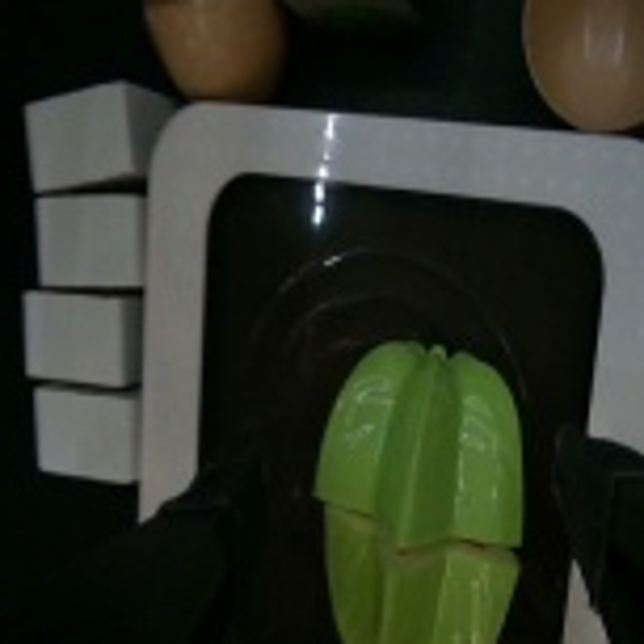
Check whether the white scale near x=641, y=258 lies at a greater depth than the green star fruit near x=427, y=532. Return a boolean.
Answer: true
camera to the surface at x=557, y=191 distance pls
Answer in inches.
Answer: 6.7 in
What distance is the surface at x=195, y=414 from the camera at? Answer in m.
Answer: 0.210 m
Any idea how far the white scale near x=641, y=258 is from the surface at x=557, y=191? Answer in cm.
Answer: 2.5 cm
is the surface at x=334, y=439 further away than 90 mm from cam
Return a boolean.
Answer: true
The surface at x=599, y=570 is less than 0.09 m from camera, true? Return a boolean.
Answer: false
